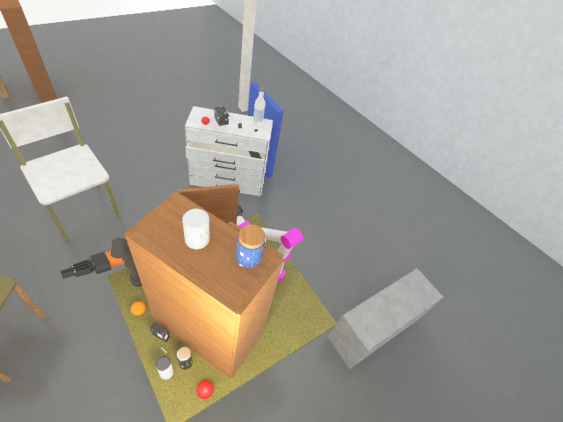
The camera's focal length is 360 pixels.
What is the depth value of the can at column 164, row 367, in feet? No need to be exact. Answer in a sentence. From the look of it, the can at column 164, row 367 is 4 feet from the camera.
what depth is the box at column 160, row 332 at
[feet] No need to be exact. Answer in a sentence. From the look of it, the box at column 160, row 332 is 5 feet from the camera.
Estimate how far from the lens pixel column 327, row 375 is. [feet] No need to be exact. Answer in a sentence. The camera depth at pixel column 327, row 375 is 8 feet.
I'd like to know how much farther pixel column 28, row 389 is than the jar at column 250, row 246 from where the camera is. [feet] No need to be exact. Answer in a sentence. Behind the jar at column 250, row 246, at a greater camera distance, sits pixel column 28, row 389, by 3 feet.
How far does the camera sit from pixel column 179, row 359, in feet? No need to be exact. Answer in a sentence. The image puts pixel column 179, row 359 at a depth of 5 feet.
